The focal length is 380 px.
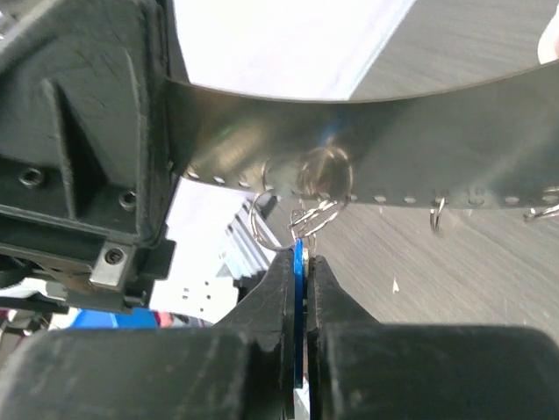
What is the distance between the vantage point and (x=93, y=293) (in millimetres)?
234

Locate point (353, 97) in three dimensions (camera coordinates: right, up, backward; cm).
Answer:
(13.9, 21.0, -70.5)

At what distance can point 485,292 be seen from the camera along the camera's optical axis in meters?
0.425

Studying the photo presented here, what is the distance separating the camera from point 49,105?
0.099 m

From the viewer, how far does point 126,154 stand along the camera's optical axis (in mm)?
112

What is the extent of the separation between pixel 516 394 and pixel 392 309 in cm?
51.3

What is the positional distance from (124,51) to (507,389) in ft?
0.287

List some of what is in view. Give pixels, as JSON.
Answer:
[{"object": "keyring", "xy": [437, 215]}]

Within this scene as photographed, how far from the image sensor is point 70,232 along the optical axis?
14.2 centimetres

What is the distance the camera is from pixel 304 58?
0.729 m

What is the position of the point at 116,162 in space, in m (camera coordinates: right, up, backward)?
(-0.048, 0.014, -0.116)

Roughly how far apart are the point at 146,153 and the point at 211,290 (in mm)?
422

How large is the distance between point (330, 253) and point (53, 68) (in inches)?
22.07

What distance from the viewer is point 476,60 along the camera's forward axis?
53.2cm

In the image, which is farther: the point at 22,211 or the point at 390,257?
the point at 390,257

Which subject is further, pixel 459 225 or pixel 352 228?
pixel 352 228

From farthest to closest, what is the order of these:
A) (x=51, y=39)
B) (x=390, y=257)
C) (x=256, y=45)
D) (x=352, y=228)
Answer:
(x=256, y=45) → (x=352, y=228) → (x=390, y=257) → (x=51, y=39)

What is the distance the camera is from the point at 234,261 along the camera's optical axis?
2.644 ft
